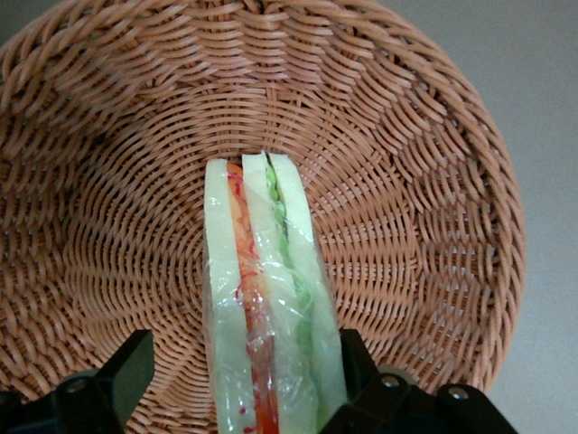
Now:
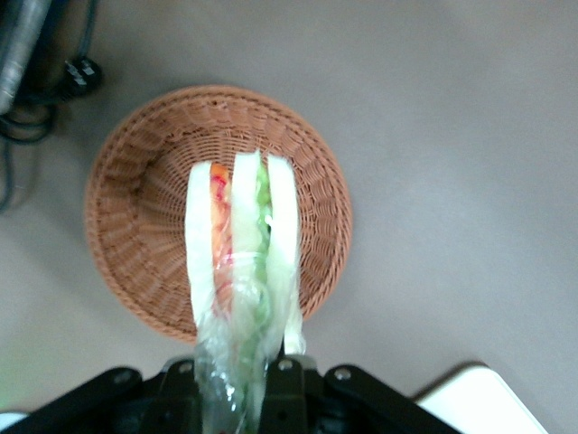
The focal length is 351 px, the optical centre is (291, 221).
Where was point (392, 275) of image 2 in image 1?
[532, 382]
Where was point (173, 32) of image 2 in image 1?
out of view
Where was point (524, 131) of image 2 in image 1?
out of view
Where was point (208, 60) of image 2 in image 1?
out of view
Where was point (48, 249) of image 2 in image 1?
out of view
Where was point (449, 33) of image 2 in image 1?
out of view
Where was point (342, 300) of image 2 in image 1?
hidden
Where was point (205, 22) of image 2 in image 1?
out of view
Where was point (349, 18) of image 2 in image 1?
out of view
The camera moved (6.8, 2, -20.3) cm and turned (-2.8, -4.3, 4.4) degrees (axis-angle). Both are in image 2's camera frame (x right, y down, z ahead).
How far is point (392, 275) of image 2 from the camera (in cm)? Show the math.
Same point in image 1: (532, 382)
Lens distortion: small
With the camera's turn undone = (532, 382) rotated by (2.8, 4.3, -4.4) degrees = (579, 350)
Parallax in x = 579 - 392 = 187 px
Pixels from centre = 579 - 291 = 288 px
Depth = (focal length · move right - pixels from centre · move ahead) / parallax = (351 · 6.8 - 288 · (-20.3)) / 187 = (2386.8 - (-5846.4)) / 187 = 8233.2 / 187 = 44.0 cm
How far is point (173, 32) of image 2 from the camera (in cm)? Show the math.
Same point in image 1: out of view, so can't triangulate
Depth ≈ 38.7 cm
